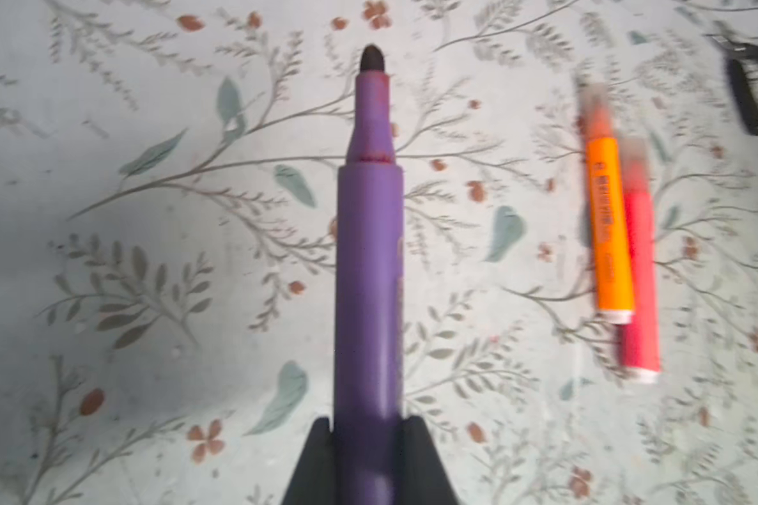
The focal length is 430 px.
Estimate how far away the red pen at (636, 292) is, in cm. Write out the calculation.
Real span ≈ 13.7 cm
Edge pixels: (630, 138), (641, 382)
Span in the image = √((641 − 630)² + (382 − 138)²) = 244 px
Distance = focal length × real span / span in the image = 430 × 13.7 / 244 = 24.1 cm
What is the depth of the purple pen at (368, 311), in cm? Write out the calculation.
Real span ≈ 1.2 cm
Edge pixels: (335, 311), (399, 312)
Span in the image = √((399 − 335)² + (312 − 311)²) = 64 px
Distance = focal length × real span / span in the image = 430 × 1.2 / 64 = 8.1 cm
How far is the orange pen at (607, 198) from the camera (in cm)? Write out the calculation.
Real span ≈ 13.3 cm
Edge pixels: (599, 84), (617, 324)
Span in the image = √((617 − 599)² + (324 − 84)²) = 241 px
Distance = focal length × real span / span in the image = 430 × 13.3 / 241 = 23.7 cm
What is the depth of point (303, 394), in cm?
16.5
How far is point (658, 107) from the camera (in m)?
0.30
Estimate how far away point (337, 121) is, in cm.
20.0
